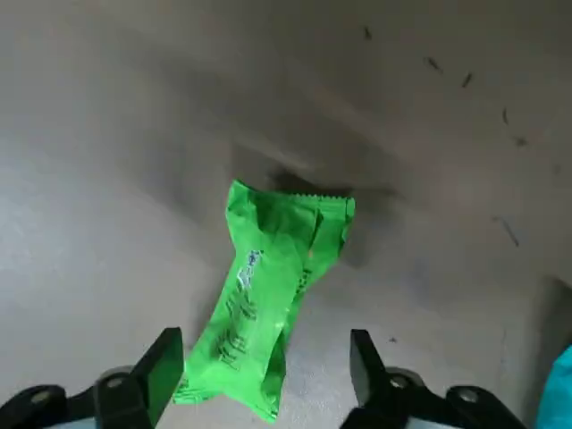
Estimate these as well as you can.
What's the left-right and up-down distance between where the gripper is pointing and the green chips packet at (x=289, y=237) in centimetres? Round it.
=> Right: 1 cm, then up: 5 cm
